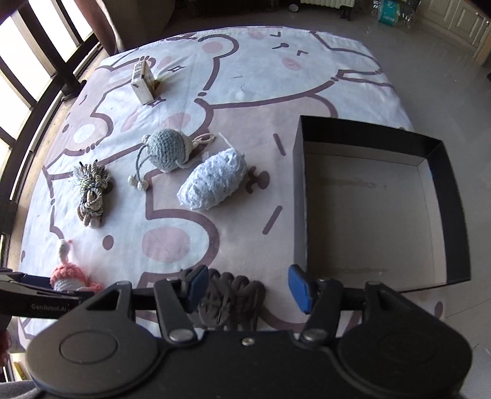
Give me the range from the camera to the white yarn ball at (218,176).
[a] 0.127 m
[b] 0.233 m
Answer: b
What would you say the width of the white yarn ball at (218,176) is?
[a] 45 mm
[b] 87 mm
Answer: a
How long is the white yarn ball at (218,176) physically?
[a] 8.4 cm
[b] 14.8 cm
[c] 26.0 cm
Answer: a
